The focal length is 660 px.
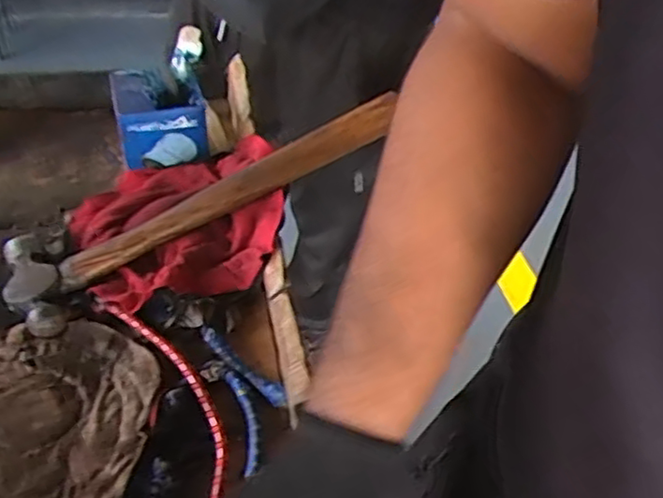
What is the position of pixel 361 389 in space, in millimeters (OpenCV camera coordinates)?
(13, 60, 283)

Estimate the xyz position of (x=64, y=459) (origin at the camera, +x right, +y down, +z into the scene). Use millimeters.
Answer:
(-167, 131, 412)

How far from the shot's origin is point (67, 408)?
448mm

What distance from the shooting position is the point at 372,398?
0.284m

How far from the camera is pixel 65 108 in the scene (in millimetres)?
765

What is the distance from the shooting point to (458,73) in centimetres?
30.8

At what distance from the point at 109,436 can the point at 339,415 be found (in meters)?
0.212

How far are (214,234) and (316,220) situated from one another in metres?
0.496

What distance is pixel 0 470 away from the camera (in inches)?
16.25

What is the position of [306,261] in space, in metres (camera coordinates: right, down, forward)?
(-0.041, 0.021, 1.097)

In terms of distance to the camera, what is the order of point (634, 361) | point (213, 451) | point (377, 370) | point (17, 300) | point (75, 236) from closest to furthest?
point (634, 361) → point (377, 370) → point (213, 451) → point (17, 300) → point (75, 236)

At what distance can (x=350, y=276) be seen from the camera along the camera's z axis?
0.317 meters

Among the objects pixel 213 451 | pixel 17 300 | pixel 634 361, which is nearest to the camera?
pixel 634 361

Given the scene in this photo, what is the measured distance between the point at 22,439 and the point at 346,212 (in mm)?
667

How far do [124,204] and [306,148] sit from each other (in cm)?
17.6

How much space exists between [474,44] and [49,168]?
0.502m

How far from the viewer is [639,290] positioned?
8.36 inches

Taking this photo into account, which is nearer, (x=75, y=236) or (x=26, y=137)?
(x=75, y=236)

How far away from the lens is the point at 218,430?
427 mm

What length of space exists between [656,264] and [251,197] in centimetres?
37.1

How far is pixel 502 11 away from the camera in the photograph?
0.947ft

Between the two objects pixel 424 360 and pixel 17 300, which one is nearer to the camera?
pixel 424 360

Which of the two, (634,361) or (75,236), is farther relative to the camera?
(75,236)
